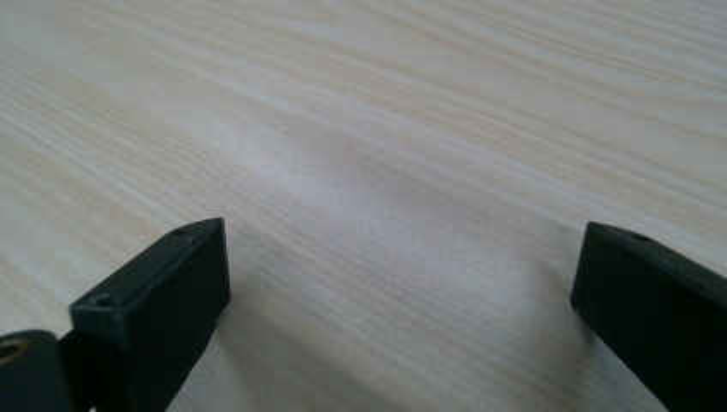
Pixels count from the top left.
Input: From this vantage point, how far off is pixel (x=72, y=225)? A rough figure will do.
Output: About 11 cm from the camera.
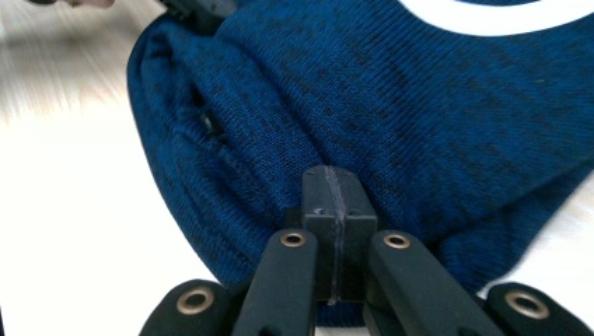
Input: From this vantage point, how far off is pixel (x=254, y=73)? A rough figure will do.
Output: About 14 cm from the camera.
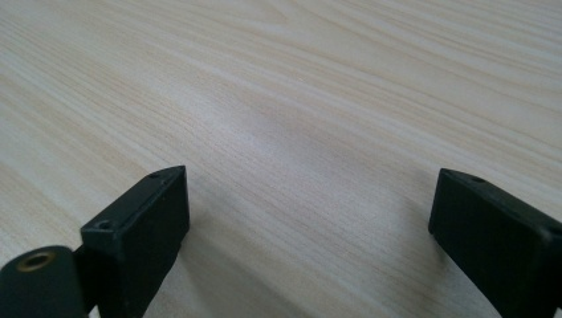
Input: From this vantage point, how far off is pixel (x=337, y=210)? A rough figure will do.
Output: About 10 cm from the camera.
